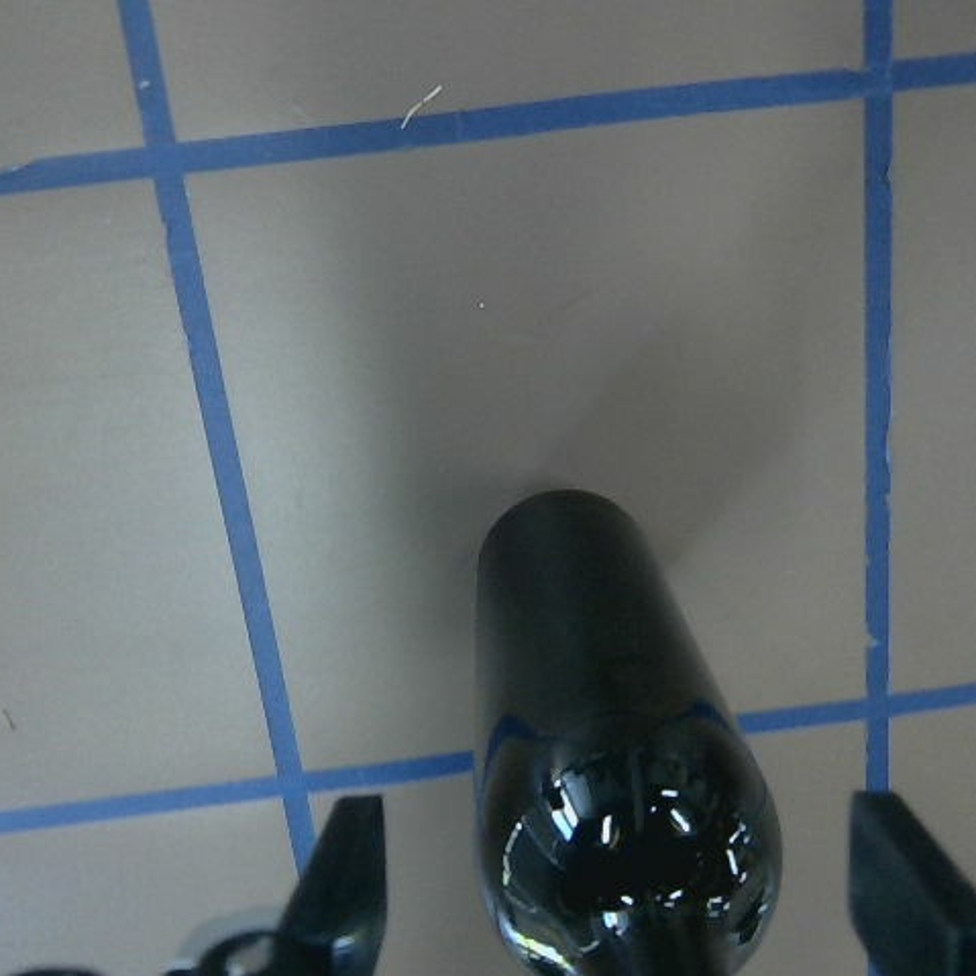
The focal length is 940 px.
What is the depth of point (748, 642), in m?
0.373
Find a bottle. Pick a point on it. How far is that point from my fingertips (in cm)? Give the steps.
Where the fingertips would meet: pixel (612, 830), depth: about 16.0 cm
Bottle: pixel (626, 820), depth: about 17.9 cm
Ahead = object depth - fingertip depth = 17.9 - 16.0 = 1.9 cm
Right of the fingertips: about 0.4 cm
Down from the fingertips: about 0.5 cm
Distance = sqrt(ahead^2 + right^2 + down^2) = sqrt(1.9^2 + 0.4^2 + 0.5^2) = 2.0 cm
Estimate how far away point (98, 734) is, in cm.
36.8
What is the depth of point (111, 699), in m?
0.364
